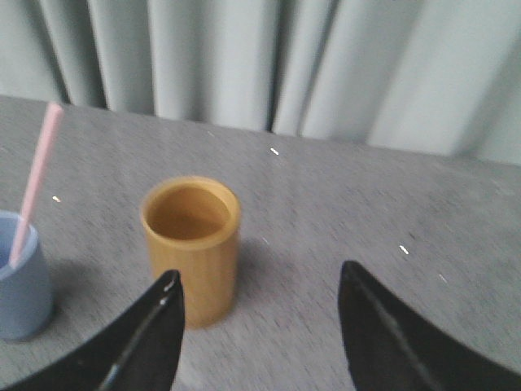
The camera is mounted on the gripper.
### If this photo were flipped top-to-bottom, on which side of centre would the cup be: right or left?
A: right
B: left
B

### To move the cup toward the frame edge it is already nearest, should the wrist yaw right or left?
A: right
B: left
A

